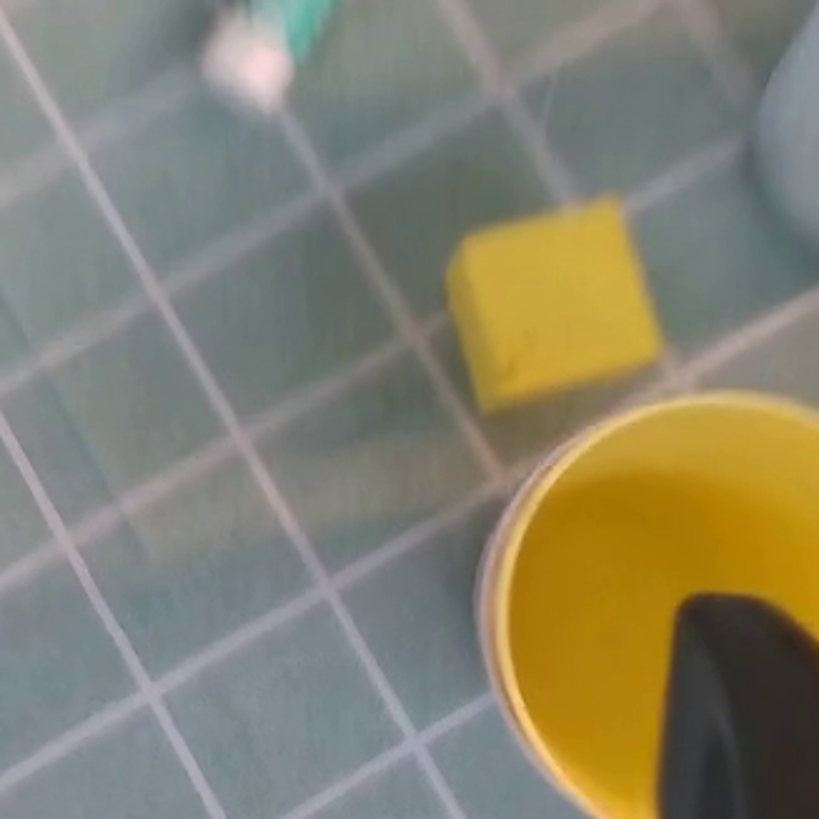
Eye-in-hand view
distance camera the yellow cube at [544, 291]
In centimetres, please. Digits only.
32.4

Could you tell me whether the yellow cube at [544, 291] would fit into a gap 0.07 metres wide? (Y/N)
Y

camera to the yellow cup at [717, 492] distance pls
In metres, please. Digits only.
0.312

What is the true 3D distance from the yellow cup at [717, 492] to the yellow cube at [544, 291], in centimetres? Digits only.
5.4

